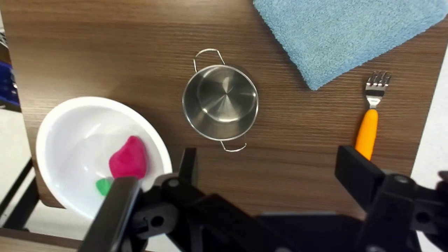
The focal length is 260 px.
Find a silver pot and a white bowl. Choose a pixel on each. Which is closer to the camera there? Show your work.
Silver pot: at (220, 102), depth ≈ 38.2 cm
White bowl: at (70, 151), depth ≈ 43.5 cm
Compare the depths: 38.2 < 43.5
Closer: silver pot
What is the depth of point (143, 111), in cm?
41.1
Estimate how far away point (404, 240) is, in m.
0.074
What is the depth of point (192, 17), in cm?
35.5
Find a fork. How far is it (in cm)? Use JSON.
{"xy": [371, 123], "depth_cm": 34.5}
